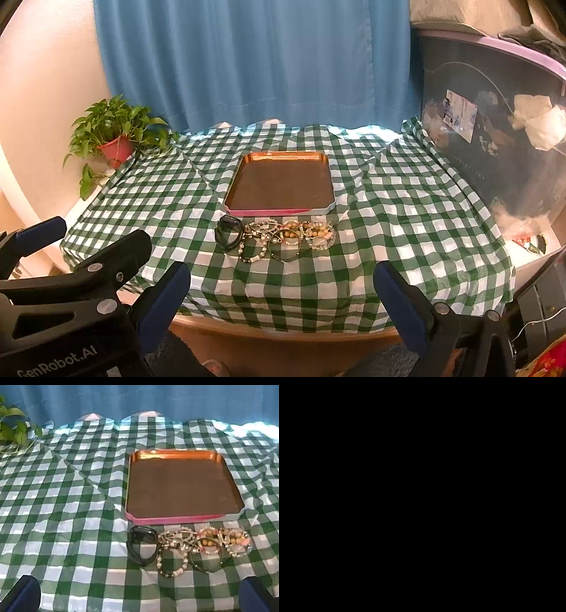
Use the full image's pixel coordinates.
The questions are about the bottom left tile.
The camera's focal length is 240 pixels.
The estimated depth of the point at column 122, row 385 from the camera is 72.9 centimetres.
The copper-coloured tray at column 179, row 520 has a depth from the camera of 47.1 centimetres.
The distance between the lens and the point at column 151, row 485 is 57.2 centimetres.
From the camera's viewpoint, the closer of the point at column 2, row 538 and the point at column 141, row 399 is the point at column 2, row 538.
